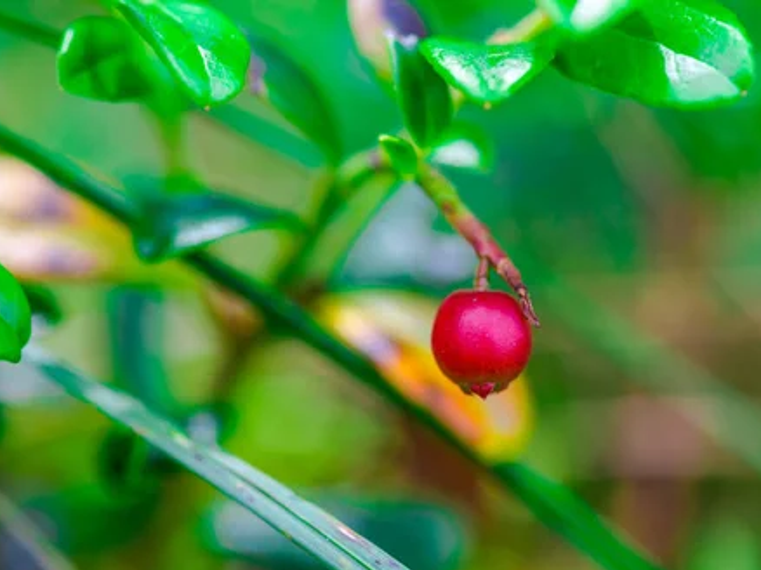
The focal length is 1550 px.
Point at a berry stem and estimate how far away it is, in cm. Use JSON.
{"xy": [475, 235], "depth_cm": 10.7}
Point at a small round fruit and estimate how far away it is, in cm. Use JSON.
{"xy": [482, 341], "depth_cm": 10.6}
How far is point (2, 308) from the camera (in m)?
0.101
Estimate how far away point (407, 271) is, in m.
0.157
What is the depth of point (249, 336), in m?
0.148
